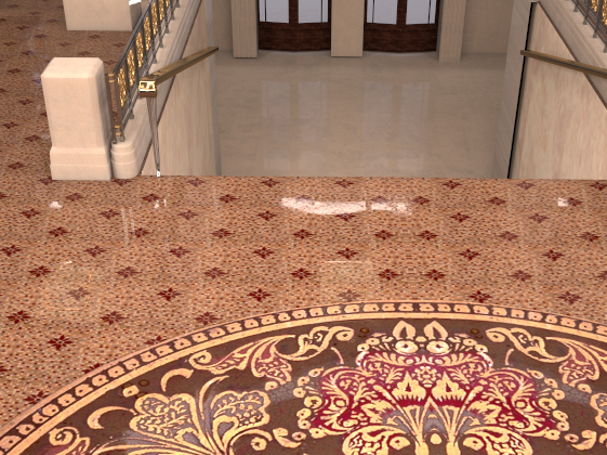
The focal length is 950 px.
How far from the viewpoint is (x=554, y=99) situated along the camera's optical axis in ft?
35.4

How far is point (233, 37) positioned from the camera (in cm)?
1909

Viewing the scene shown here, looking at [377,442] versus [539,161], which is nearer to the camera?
[377,442]

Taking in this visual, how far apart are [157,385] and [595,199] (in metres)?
3.76

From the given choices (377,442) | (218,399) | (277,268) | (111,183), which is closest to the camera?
(377,442)

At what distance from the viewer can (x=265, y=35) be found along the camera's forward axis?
19543 millimetres

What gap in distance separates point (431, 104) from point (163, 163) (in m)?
9.35

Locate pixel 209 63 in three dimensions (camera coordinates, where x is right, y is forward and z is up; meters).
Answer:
(-1.19, 12.61, 2.05)

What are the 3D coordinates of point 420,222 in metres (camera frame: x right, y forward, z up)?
(0.84, 6.89, 0.03)

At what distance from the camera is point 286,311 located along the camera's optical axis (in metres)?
5.87

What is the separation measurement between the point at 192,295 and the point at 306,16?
46.0 ft

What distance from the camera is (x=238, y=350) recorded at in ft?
18.0

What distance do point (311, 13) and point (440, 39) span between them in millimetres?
2558

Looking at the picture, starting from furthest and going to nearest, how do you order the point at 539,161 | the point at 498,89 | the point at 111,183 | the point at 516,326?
the point at 498,89 → the point at 539,161 → the point at 111,183 → the point at 516,326

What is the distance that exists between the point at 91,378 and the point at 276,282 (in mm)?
1432

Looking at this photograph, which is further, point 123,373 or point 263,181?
point 263,181

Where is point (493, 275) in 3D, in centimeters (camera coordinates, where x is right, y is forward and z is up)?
(125, 624, -31)

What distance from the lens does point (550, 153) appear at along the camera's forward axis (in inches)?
428

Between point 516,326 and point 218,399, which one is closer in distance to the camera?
point 218,399

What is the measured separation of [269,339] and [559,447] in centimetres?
180

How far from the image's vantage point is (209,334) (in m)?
5.65

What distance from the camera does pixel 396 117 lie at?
16699mm

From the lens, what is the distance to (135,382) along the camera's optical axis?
206 inches
